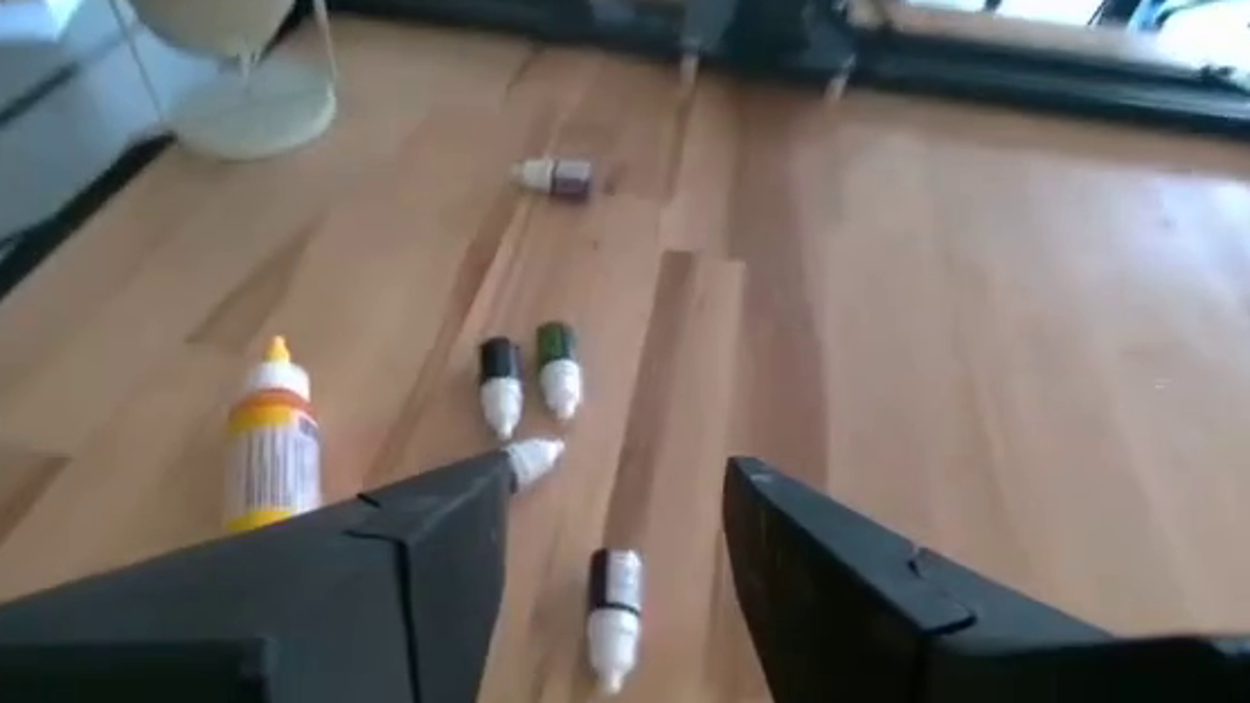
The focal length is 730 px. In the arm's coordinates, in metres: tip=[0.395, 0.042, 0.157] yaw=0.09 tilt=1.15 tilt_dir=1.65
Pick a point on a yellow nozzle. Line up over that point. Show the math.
Yellow nozzle: pixel (280, 354)
Where the gripper would land: below the picture
Error right in the picture ≈ -0.128 m
Error up in the picture ≈ 0.158 m
Picture right, in the arm's axes = (cos(yaw), sin(yaw)) = (cos(0.09), sin(0.09)) = (0.996, 0.090)
Picture up, in the arm's axes = (-sin(yaw), cos(yaw)) = (-0.090, 0.996)
Move = error right × picture right + error up × picture up = -0.128 × (0.996, 0.090) + 0.158 × (-0.090, 0.996) = (-0.142, 0.146) m
Target = tip + move = (0.395, 0.042) + (-0.142, 0.146) = (0.253, 0.188) m
Distance to move = √((-0.142)² + 0.146²) = 0.204 m
Lined up already (within 0.02 m)? 0.204 ≥ 0.02, so no
